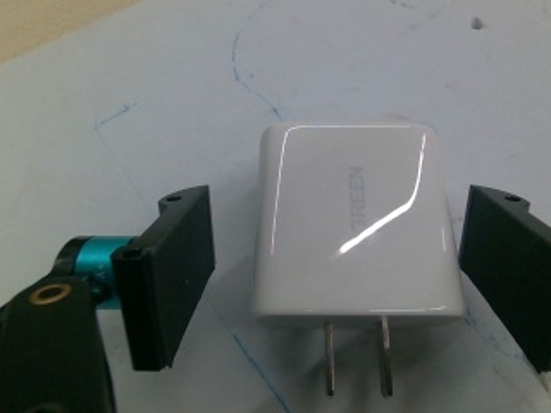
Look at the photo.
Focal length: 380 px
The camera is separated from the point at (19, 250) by 11cm.
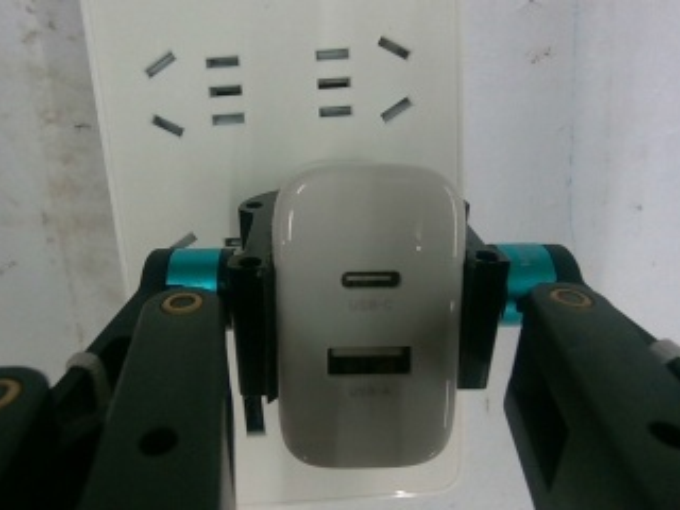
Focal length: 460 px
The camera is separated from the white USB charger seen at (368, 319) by 9cm.
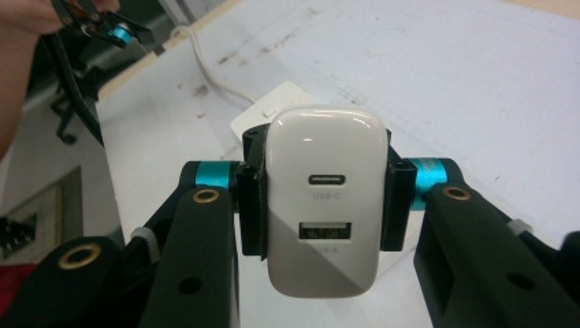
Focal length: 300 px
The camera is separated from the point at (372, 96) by 32cm.
